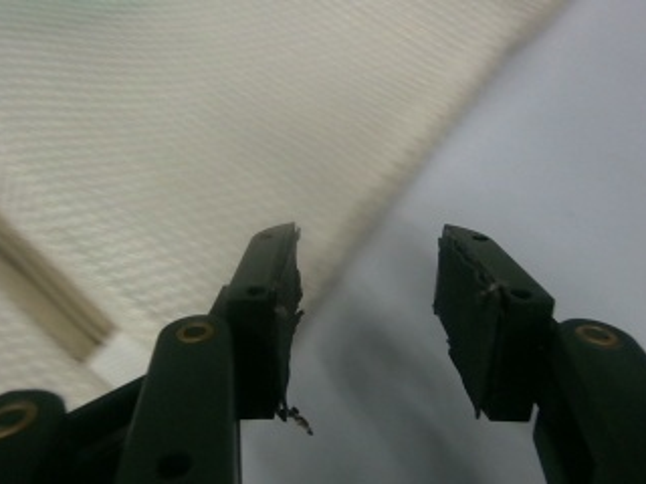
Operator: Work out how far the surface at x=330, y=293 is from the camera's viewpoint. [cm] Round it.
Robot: Somewhere near 14 centimeters.
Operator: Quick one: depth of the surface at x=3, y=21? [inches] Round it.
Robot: I'd say 7 inches.
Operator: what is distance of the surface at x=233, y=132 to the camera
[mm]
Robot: About 159 millimeters from the camera.
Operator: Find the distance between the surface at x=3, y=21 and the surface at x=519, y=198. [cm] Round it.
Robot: Approximately 21 centimeters.
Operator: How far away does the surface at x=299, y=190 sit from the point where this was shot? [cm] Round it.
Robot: Its depth is about 15 centimeters.
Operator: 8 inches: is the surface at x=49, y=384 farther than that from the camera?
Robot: no
